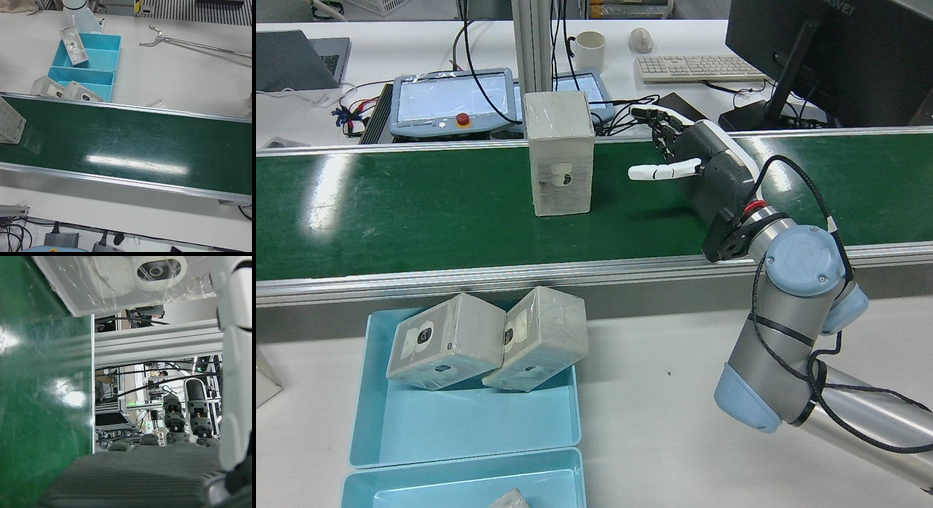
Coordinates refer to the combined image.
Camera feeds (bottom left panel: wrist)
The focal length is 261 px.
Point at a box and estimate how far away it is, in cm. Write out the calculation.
Location: (132, 271)
Opposite edges: (45, 277), (204, 277)
Size in pixels = 204 − 45 = 159 px
Actual size ≈ 12.8 cm
Distance from the camera = focal length × actual size / size in pixels = 261 × 12.8 / 159 = 21.0 cm
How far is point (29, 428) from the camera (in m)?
0.157
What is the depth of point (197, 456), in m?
0.095
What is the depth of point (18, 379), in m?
0.152
